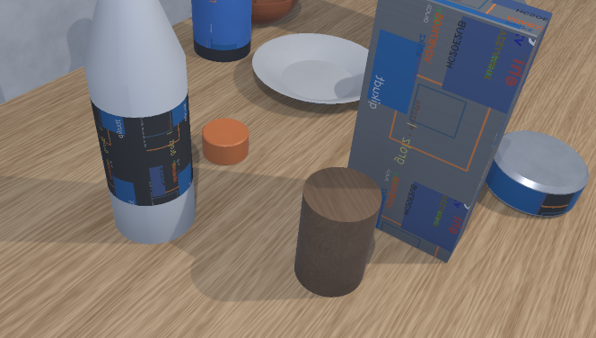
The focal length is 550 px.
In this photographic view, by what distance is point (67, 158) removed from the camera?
1.562 ft

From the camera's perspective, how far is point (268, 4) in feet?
2.102

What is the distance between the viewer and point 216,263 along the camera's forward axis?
15.87 inches

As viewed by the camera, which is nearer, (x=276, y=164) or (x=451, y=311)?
(x=451, y=311)

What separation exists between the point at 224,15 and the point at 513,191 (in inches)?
13.25

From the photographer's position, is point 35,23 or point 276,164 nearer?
point 276,164

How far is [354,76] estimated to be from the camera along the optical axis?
60.6 cm

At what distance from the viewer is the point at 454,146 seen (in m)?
0.359

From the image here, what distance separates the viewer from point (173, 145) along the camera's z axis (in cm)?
36.4

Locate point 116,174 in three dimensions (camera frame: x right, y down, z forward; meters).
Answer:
(-0.121, 0.004, 0.373)

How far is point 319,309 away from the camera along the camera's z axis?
380mm

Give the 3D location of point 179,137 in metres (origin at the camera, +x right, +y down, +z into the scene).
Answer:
(-0.078, -0.020, 0.365)

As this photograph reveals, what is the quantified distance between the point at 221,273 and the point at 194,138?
0.516ft

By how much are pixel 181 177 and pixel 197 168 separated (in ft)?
0.302

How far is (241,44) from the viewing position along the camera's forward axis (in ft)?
2.005

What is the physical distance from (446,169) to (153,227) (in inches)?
8.35
